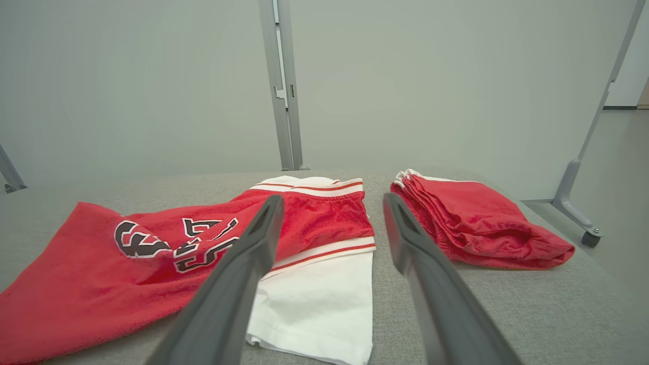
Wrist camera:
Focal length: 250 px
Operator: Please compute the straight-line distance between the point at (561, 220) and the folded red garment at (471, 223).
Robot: The estimated distance from the folded red garment at (471, 223) to the point at (561, 220) is 978 mm.
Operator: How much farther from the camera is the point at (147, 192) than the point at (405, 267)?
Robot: The depth of the point at (147, 192) exceeds that of the point at (405, 267) by 364 mm.
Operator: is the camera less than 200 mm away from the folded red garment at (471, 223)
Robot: Nope.
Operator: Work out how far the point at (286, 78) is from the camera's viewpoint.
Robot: In this image, the depth of the point at (286, 78) is roughly 736 mm.
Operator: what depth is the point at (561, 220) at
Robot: The camera sees the point at (561, 220) at a depth of 911 mm.
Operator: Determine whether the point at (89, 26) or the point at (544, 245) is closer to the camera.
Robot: Of the point at (89, 26) and the point at (544, 245), nearest the camera position is the point at (544, 245).
